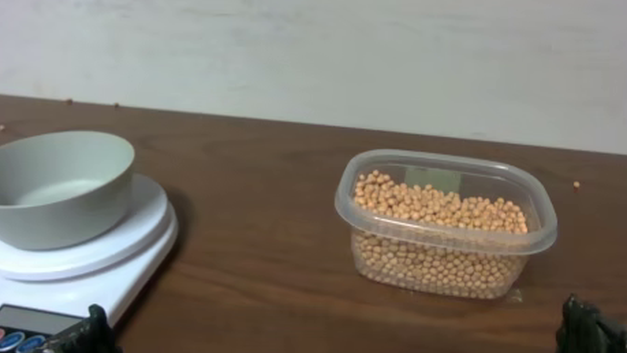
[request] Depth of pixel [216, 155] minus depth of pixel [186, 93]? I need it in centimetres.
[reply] -11.7 cm.
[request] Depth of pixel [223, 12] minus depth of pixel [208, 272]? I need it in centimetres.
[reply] 23.4 cm.
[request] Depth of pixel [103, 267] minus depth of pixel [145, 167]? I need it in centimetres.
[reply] -18.5 cm.
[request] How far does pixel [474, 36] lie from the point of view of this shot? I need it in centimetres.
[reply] 54.4 cm.
